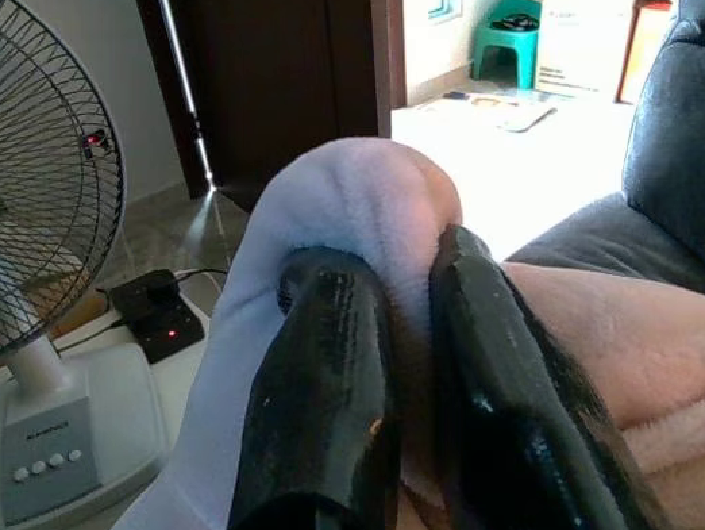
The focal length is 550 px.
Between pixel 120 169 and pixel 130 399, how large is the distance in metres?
0.343

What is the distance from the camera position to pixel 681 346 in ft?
0.288

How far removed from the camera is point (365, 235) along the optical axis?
85 mm

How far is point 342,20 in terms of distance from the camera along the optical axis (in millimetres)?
1013

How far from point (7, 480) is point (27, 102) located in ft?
1.399

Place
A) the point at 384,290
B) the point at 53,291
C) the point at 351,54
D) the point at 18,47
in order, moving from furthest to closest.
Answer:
the point at 351,54, the point at 53,291, the point at 18,47, the point at 384,290

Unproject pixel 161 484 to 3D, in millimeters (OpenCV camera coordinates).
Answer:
(-43, 49, 123)

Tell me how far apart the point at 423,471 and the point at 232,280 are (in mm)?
58

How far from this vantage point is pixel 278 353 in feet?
0.213

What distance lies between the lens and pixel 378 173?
88mm

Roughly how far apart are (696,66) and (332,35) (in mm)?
680

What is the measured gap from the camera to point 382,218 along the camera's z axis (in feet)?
0.276

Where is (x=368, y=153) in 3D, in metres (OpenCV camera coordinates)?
(0.003, -0.019, 0.092)

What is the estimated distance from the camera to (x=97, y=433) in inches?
25.25

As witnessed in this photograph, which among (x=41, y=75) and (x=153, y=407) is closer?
(x=41, y=75)

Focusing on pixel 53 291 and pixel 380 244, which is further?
pixel 53 291

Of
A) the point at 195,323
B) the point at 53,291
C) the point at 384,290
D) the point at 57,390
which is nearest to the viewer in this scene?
the point at 384,290

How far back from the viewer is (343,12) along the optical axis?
100.0 cm

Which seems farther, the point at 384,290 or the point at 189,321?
the point at 189,321

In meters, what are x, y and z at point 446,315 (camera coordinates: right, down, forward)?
(0.012, 0.006, 0.071)

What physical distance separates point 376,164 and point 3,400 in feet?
2.529

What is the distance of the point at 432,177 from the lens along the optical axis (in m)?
0.092

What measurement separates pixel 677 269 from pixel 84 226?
1.869 feet
